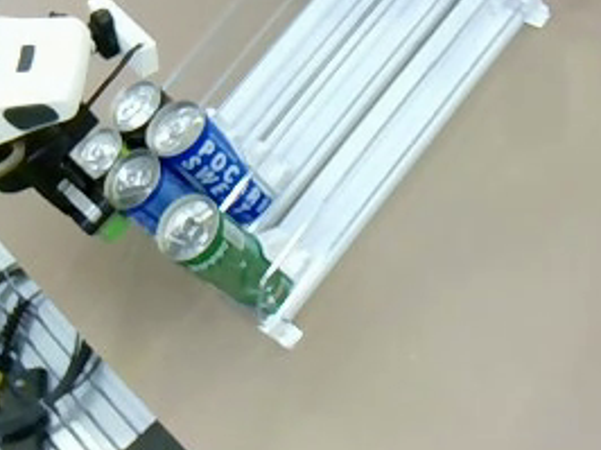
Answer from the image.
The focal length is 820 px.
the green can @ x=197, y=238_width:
0.05 metres
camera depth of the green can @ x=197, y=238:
0.58 metres
